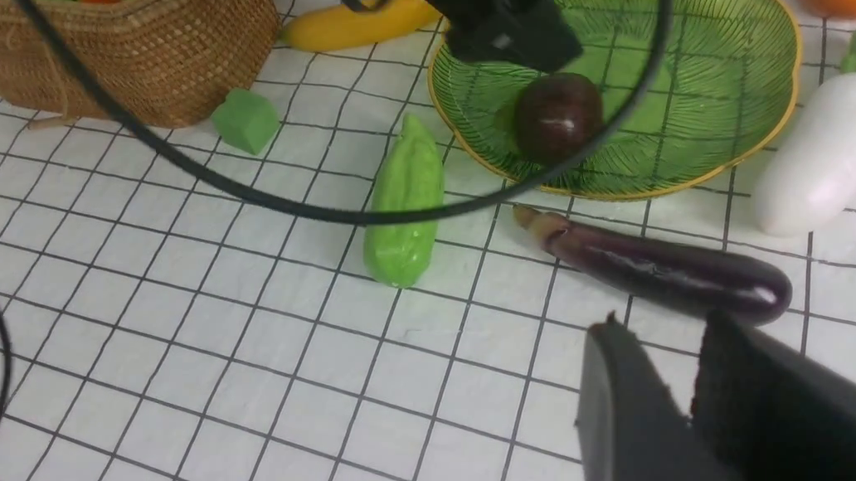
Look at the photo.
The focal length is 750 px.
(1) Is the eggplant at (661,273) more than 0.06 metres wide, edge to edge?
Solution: no
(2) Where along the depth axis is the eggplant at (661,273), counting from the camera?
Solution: 44.1 centimetres
